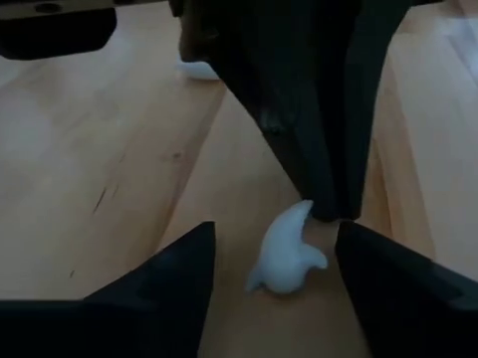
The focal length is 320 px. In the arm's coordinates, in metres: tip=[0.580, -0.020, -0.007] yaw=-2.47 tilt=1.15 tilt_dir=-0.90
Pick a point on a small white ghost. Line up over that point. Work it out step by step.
Small white ghost: pixel (285, 260)
Going straight down, the gripper lands at: (277, 235)
Gap right in the image ≈ 0.000 m
Gap up in the image ≈ -0.016 m
Image right, in the arm's axes = (cos(yaw), sin(yaw)) = (cos(-2.47), sin(-2.47)) = (-0.783, -0.622)
Image up, in the arm's axes = (-sin(yaw), cos(yaw)) = (0.622, -0.783)
Move = gap right * image right + gap up * image up = 0.000 * (-0.783, -0.622) + (-0.016) * (0.622, -0.783) = (-0.010, 0.013) m
New position = tip + move = (0.580, -0.020) + (-0.010, 0.013) = (0.570, -0.007) m
Distance to move = sqrt((-0.010)^2 + 0.013^2) = 0.016 m
Lined up before the move (within 0.02 m)? 0.016 < 0.02, so yes
